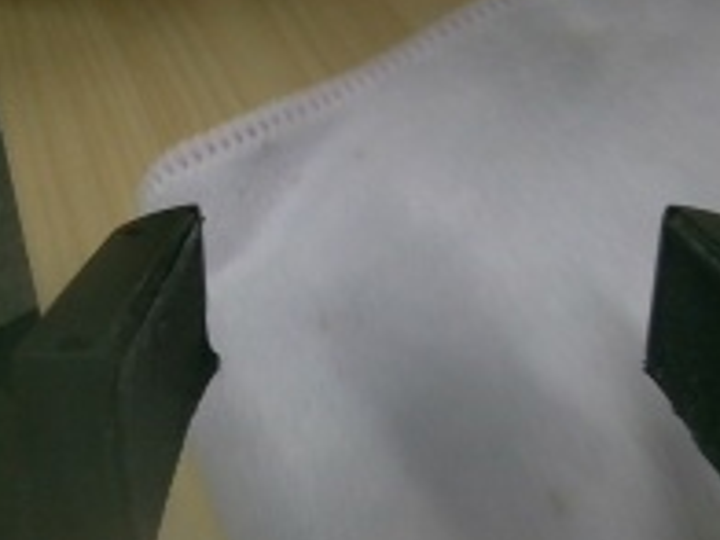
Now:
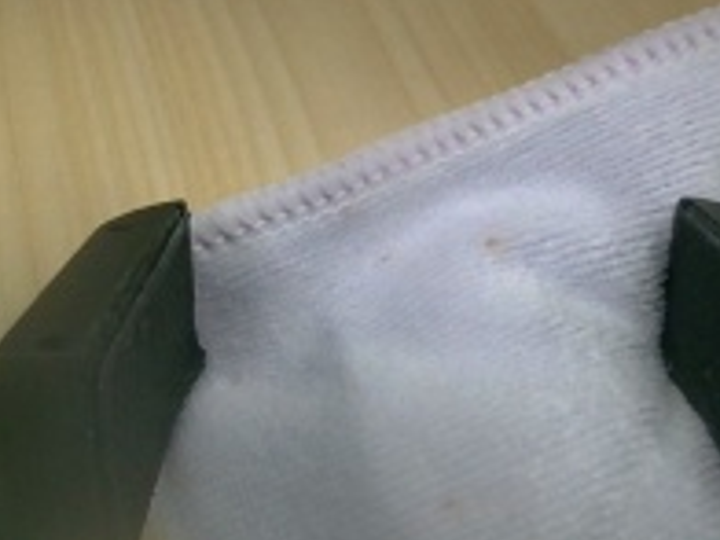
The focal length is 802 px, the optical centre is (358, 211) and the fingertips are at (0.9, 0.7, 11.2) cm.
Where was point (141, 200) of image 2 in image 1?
[156, 207]
